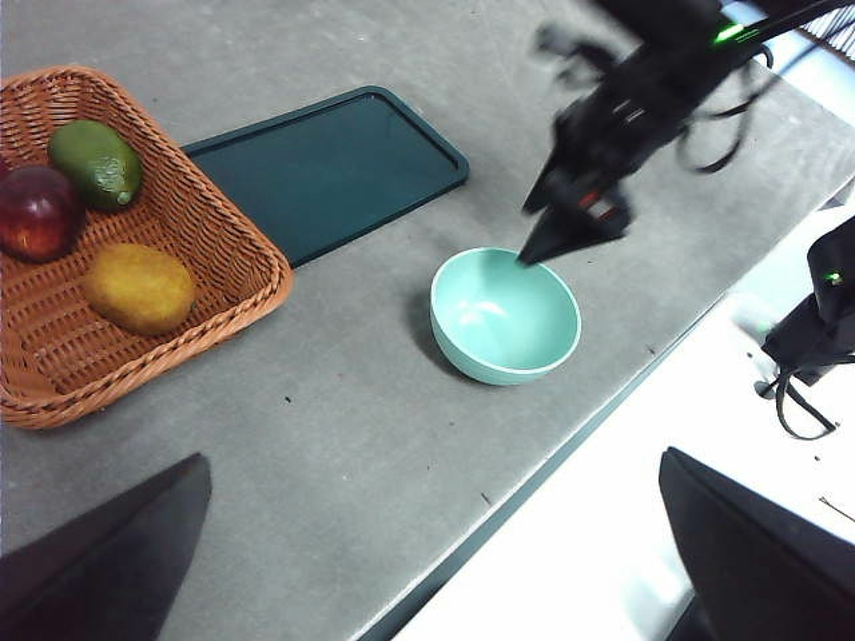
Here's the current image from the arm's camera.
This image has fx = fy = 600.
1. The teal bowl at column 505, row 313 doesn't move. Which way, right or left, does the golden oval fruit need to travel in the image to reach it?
right
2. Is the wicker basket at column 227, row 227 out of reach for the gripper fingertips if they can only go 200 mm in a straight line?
yes
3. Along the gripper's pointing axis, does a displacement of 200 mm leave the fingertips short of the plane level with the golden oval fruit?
yes
